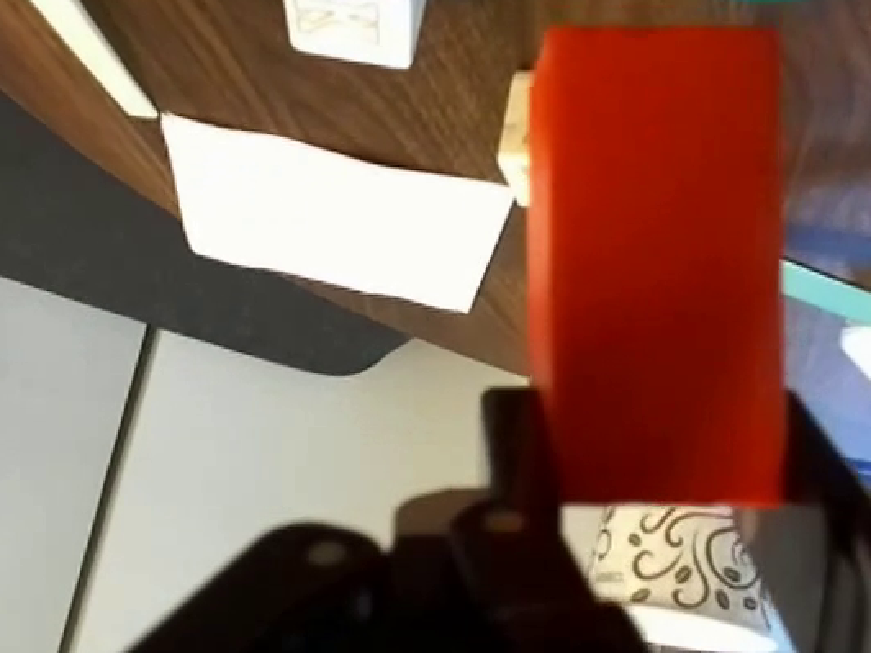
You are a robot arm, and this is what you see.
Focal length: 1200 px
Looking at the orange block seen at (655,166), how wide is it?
3.1 cm
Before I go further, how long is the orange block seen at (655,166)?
6.0 cm
